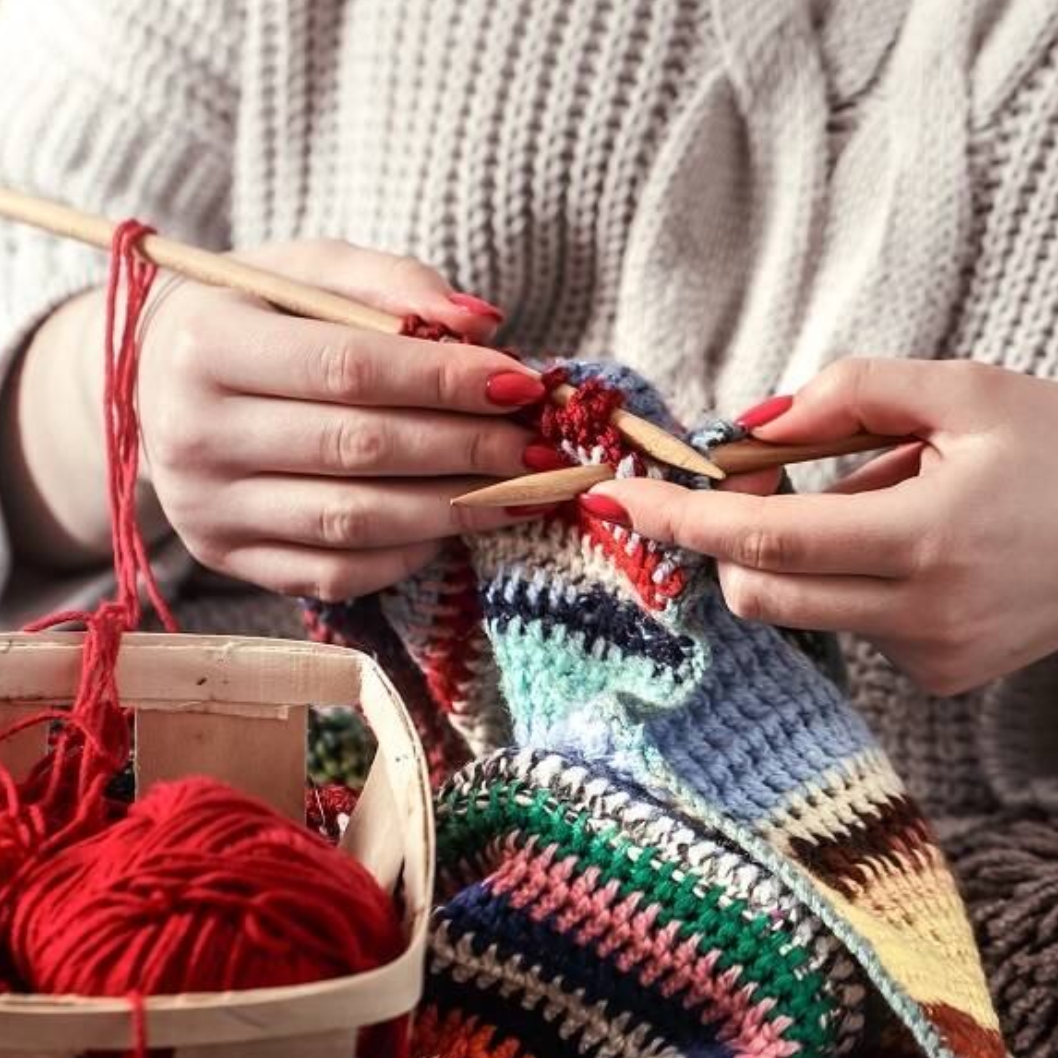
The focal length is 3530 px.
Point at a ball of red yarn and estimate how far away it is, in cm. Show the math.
Pixel: (198, 901)
Edge pixels: (12, 913), (388, 898)
Size in pixels = √((388 - 12)² + (913 - 898)²) = 376 px
Actual size ≈ 8.3 cm
Distance from the camera = focal length · actual size / size in pixels = 3530 · 8.3 / 376 = 77.9 cm
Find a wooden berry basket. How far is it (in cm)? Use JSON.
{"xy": [211, 1042], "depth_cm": 73.9}
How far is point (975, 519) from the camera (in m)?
0.884
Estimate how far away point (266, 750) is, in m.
0.873
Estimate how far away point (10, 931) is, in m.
0.785
